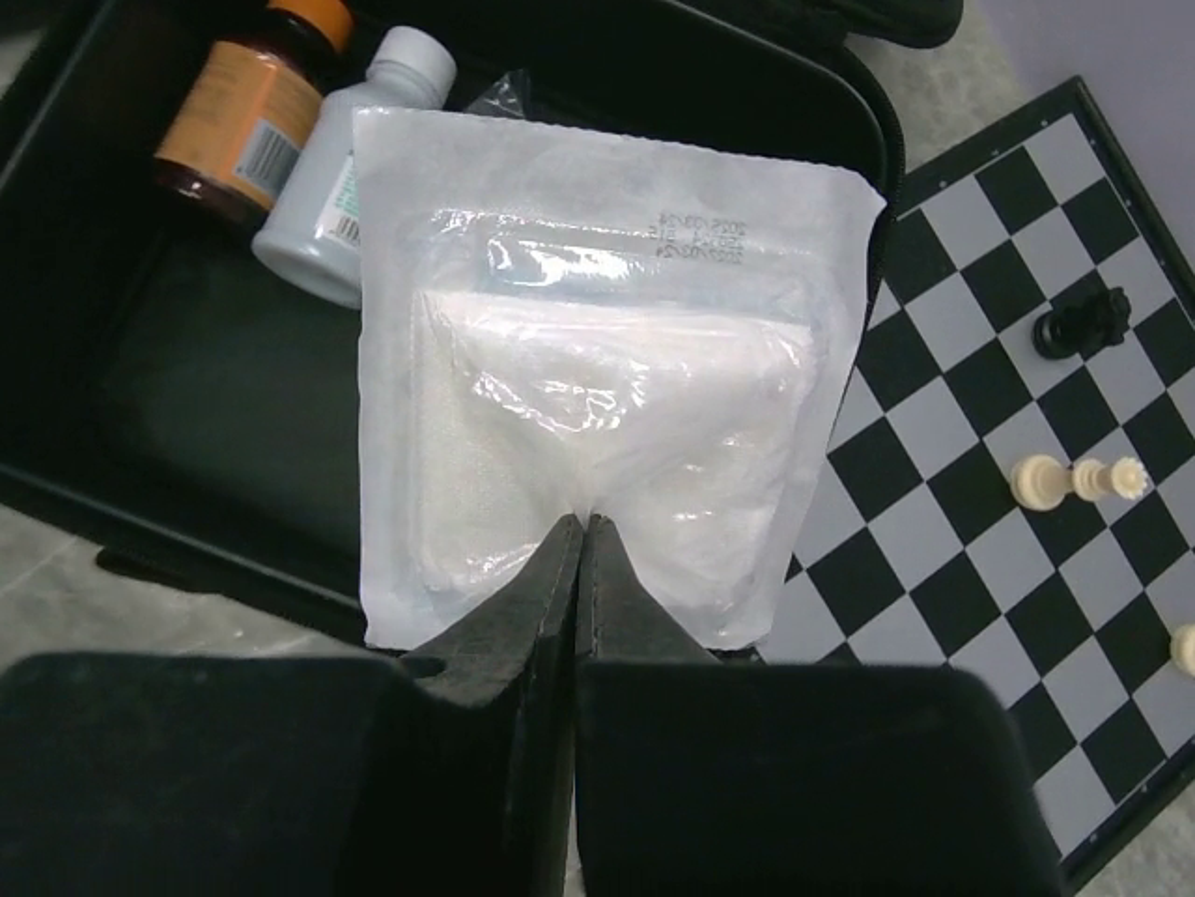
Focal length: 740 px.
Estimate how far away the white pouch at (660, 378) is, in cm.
14.0
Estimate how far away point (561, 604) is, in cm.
9.6
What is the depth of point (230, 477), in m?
0.27
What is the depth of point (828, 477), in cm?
32.0
